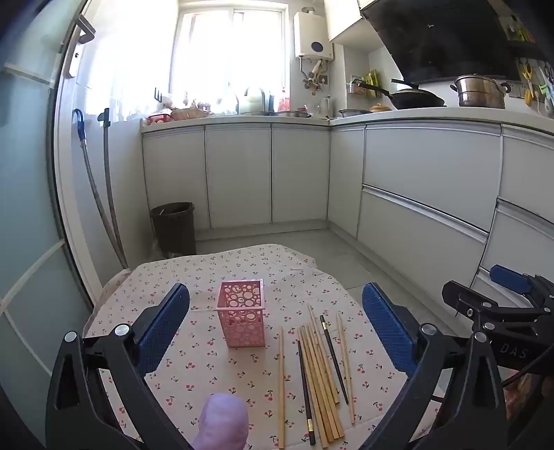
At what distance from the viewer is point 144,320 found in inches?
2.81

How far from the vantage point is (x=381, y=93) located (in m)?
1.35

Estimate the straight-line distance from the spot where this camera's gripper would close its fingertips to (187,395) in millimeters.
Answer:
275

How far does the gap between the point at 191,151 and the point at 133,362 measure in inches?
50.73

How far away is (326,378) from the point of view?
0.26m

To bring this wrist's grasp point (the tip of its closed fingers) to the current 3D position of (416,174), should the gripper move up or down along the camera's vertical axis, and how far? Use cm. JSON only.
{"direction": "up", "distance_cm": 23.9}

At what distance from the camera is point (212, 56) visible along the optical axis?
146.3cm

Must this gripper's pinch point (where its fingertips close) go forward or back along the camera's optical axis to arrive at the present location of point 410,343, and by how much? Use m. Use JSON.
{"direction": "back", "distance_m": 0.069}

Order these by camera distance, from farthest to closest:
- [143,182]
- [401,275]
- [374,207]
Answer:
[143,182], [374,207], [401,275]

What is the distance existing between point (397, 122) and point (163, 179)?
50.98 inches

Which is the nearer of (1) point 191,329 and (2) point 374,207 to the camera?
(1) point 191,329

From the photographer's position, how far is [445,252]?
586 millimetres

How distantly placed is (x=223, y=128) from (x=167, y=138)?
34.7 cm

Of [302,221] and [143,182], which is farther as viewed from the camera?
[302,221]

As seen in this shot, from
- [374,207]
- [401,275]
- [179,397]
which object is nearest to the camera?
[179,397]

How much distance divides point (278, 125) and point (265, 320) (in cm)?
116.0

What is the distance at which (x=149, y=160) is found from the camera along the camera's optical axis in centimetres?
109.6

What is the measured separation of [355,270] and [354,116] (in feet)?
2.70

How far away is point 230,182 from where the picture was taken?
127.7cm

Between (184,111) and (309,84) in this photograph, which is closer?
(184,111)

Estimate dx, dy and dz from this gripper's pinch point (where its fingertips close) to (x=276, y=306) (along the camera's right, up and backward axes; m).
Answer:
(-0.002, -0.138, -0.311)

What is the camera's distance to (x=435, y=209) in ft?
2.05

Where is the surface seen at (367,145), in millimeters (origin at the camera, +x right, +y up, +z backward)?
(464, 412, -974)

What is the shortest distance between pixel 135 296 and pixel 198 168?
0.93 metres

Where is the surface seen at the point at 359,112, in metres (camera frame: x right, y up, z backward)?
(0.531, 0.733, -1.165)

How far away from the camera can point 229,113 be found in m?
1.64

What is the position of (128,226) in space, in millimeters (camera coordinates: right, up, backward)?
(-743, -4, -884)
